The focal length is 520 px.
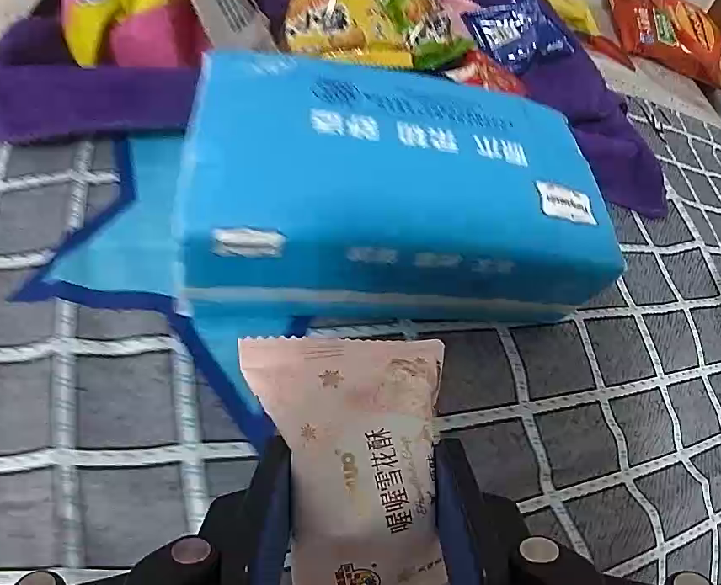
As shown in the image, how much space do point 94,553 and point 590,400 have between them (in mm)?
199

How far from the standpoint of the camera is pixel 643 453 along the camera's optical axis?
0.198 metres

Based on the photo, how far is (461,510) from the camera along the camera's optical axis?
0.085 meters

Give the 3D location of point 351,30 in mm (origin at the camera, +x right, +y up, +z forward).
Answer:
(-5, 135, 242)

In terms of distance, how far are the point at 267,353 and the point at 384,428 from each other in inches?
1.30

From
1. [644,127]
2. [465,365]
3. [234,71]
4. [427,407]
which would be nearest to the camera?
[427,407]

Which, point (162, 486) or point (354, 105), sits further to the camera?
point (354, 105)

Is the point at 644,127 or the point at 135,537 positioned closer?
the point at 135,537

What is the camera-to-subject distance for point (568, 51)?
0.985 ft

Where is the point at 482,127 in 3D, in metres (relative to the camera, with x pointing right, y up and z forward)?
(0.044, 0.061, 0.180)

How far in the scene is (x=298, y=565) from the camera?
10.1 cm

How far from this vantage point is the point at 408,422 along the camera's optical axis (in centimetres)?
11.2

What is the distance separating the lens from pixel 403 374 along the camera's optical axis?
0.386 feet

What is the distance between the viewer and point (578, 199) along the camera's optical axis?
7.03 inches

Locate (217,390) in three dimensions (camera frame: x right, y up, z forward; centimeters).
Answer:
(-4.8, -3.2, 16.7)

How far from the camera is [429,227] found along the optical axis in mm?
153

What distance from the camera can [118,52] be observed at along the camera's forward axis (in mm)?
196

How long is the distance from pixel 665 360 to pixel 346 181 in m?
0.187

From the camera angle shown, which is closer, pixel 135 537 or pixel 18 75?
pixel 135 537

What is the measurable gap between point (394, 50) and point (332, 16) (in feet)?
0.121

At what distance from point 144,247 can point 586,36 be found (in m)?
0.440

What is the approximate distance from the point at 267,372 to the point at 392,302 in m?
0.073

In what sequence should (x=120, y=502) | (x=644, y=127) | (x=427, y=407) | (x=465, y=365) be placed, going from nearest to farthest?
(x=427, y=407)
(x=120, y=502)
(x=465, y=365)
(x=644, y=127)
